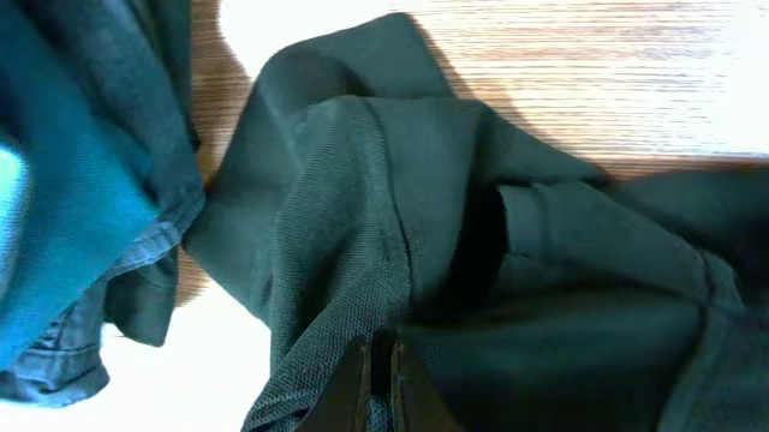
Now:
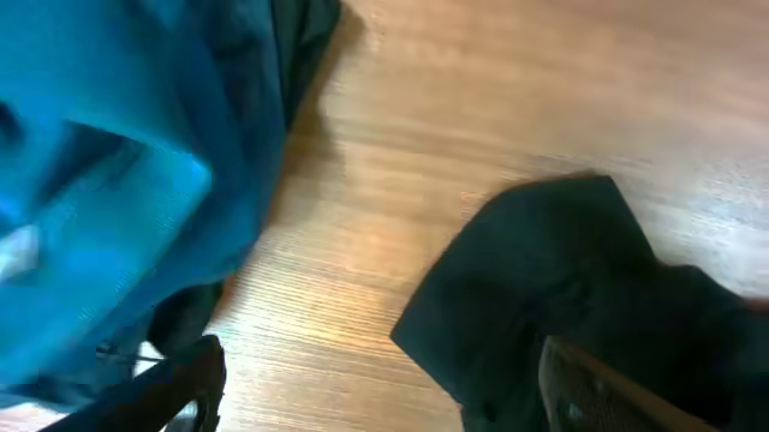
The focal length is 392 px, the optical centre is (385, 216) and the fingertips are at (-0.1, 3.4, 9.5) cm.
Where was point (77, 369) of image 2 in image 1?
[27, 367]
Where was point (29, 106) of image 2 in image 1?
out of view
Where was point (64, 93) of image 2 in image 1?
out of view
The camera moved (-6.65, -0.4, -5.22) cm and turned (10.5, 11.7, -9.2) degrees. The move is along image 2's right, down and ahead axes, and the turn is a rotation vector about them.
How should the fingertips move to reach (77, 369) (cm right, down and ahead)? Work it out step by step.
In image 1: (27, 367)
Lens distortion: small
With the camera's turn undone = (27, 367) rotated by (-10.5, -11.7, 9.2) degrees = (-245, 422)
Parallax in x = -245 - 77 = -322 px
Pixels from centre = -245 - 385 = -630 px
Depth = (focal length * move right - pixels from centre * move ahead) / parallax = (392 * (-6.65) - (-630) * (-5.22)) / (-322) = (-2606.8 - 3288.6) / (-322) = -5895.4 / (-322) = 18.3 cm
Right of the camera ≈ -14.6 cm
Down from the camera ≈ 7.2 cm
Offset = (right, down, depth) - fingertips = (-14.6, 7.2, 18.3) - (-0.1, 3.4, 9.5) = (-14.5, 3.8, 8.8) cm
Between the fingers? no
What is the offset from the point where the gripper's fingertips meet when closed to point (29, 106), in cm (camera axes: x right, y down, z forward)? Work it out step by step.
In image 1: out of view, so can't triangulate
Depth ≈ 12.4 cm
Right of the camera ≈ -11.4 cm
Down from the camera ≈ -3.6 cm
Offset = (right, down, depth) - fingertips = (-11.4, -3.6, 12.4) - (-0.1, 3.4, 9.5) = (-11.3, -7.0, 2.9) cm
Between the fingers? no
